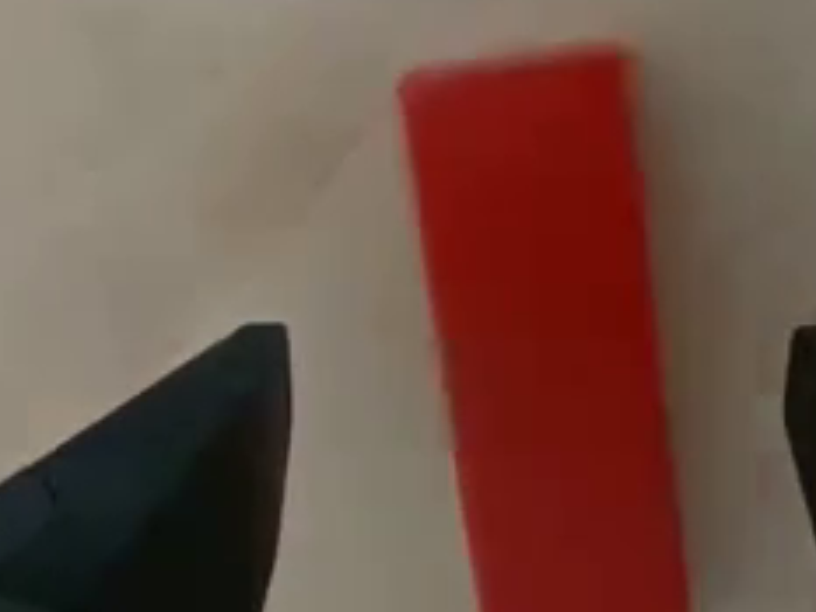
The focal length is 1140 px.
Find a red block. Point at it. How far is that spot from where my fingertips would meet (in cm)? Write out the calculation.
Where the fingertips would meet: pixel (534, 395), depth ≈ 11.0 cm
Red block: pixel (516, 120), depth ≈ 11.7 cm
Forward = object depth - fingertip depth = 11.7 - 11.0 = 0.7 cm
Right of the fingertips ≈ -0.1 cm
Down from the fingertips ≈ -2.7 cm
Distance = √(forward² + right² + down²) = √(0.7² + (-0.1)² + (-2.7)²) = 2.8 cm
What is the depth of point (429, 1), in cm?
13.0
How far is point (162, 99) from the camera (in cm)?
13.5
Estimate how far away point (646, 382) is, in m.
0.121
